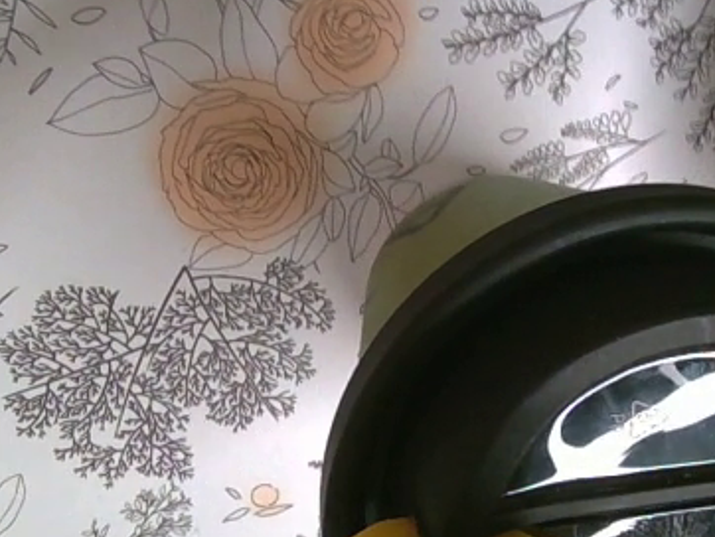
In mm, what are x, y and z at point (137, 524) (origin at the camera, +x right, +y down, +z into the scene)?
(-60, 70, 216)

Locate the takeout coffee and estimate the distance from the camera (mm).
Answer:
(664, 425), 85 mm

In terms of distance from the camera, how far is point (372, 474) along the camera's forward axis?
0.097 metres

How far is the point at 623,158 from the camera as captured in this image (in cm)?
20.0

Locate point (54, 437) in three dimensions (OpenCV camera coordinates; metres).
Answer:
(-0.079, 0.044, 0.208)

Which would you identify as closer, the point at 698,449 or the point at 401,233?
the point at 698,449

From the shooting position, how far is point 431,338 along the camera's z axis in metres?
0.091

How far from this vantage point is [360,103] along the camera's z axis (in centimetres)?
19.3

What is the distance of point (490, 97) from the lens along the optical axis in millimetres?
194

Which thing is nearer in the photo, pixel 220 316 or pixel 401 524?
pixel 401 524

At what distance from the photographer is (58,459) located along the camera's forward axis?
21.0 centimetres

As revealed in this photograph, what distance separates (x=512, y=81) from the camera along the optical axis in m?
0.194

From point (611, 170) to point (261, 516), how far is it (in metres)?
0.136

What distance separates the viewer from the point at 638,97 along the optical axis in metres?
0.197

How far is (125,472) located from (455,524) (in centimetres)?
15.2

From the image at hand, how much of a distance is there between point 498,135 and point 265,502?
119 millimetres

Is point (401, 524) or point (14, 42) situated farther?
point (14, 42)

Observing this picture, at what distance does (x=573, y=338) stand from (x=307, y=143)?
12.5 centimetres
